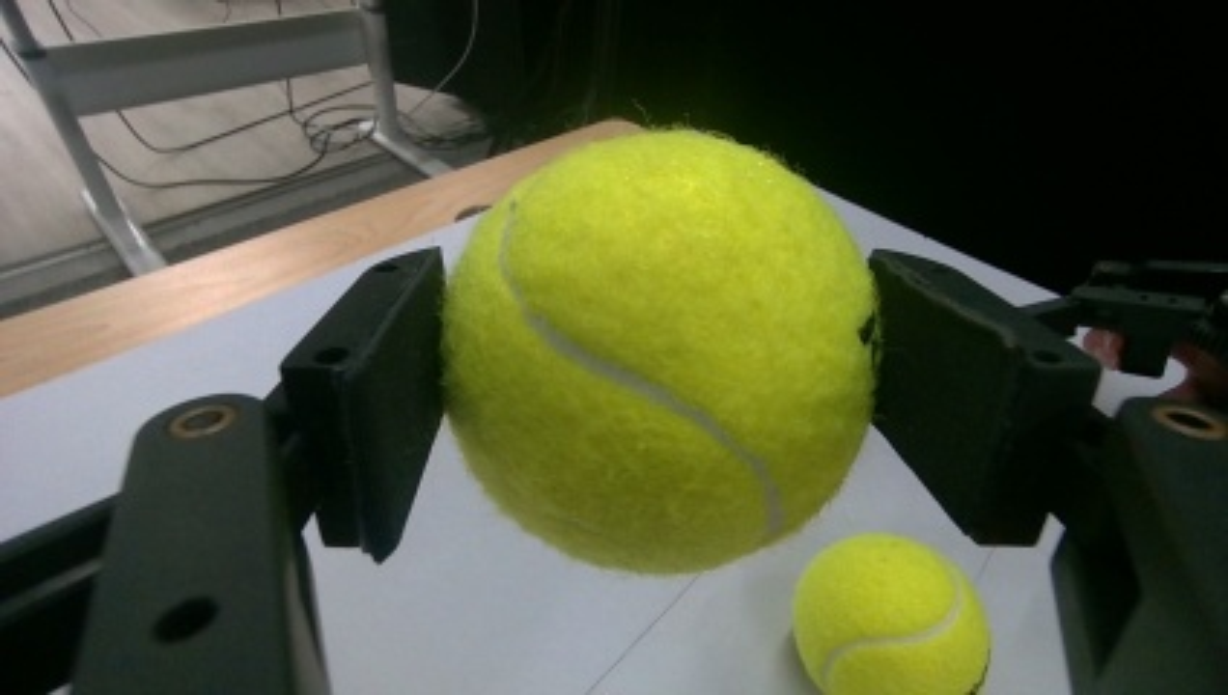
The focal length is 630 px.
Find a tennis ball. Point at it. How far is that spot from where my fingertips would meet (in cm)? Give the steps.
Where the fingertips would meet: pixel (641, 320), depth ≈ 10.8 cm
Tennis ball: pixel (887, 615), depth ≈ 20.7 cm
Forward = object depth − fingertip depth = 20.7 − 10.8 = 9.9 cm
Right of the fingertips ≈ 8.6 cm
Down from the fingertips ≈ 9.3 cm
Straight-line distance = √(forward² + right² + down²) = √(9.9² + 8.6² + 9.3²) = 16.1 cm
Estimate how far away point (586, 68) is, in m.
1.588
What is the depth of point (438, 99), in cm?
210.0
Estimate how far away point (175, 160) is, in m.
1.783
